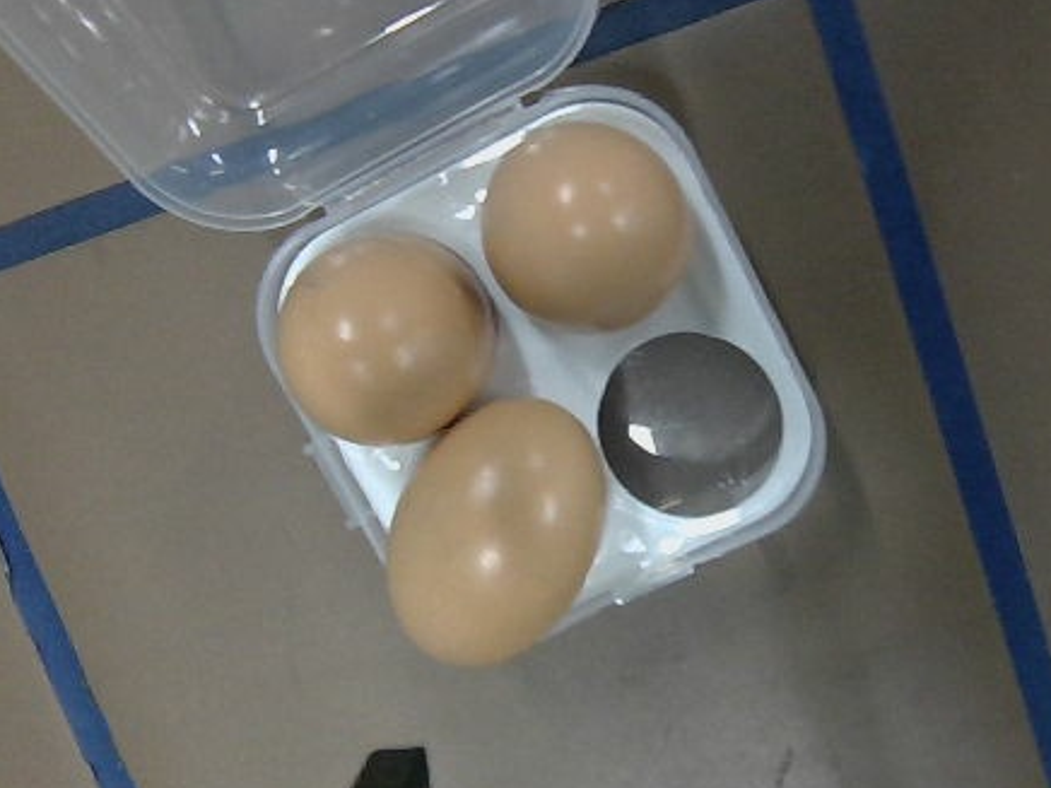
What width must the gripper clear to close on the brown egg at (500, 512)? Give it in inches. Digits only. 1.5
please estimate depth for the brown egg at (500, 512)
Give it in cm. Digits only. 21.3
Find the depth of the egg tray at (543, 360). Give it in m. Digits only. 0.239
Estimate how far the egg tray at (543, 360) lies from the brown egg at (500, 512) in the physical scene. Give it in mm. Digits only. 40
